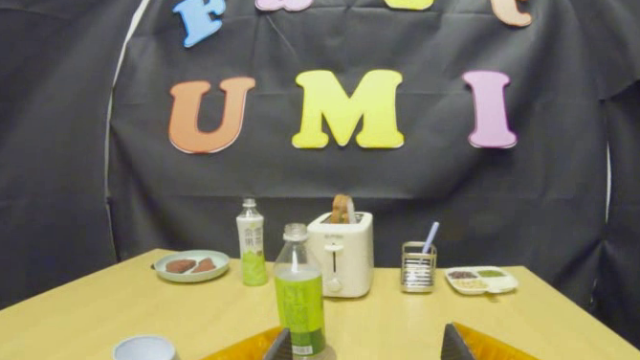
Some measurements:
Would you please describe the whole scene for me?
A light wooden table holds a white toaster with what looks like bread in it, two bottles with green on them, a divided plate with brown food, a small metal container with a light purple stick-like item, a white divided dish and a pale cup-like item near the front. Behind it hangs a black cloth with large colourful letters, including an orange U, a yellow M and a purple I. Two orange and dark gripper fingers reach in at the bottom edge.
From the camera, how far is the plate @ (191, 266), in cm?
The depth is 70.0 centimetres.
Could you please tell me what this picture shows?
It shows a light wooden table with two bottles, a white toaster, dishes of food and a few other items, in front of a black cloth decorated with large colourful letters.
closer one? the white toaster @ (342, 253) / pixel (515, 358)
That's pixel (515, 358).
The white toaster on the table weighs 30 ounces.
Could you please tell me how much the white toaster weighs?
30 ounces
Say how far the plate @ (191, 266) is from the bottle @ (300, 300). Report lengths in cm.
About 46.8 centimetres, straight-line.
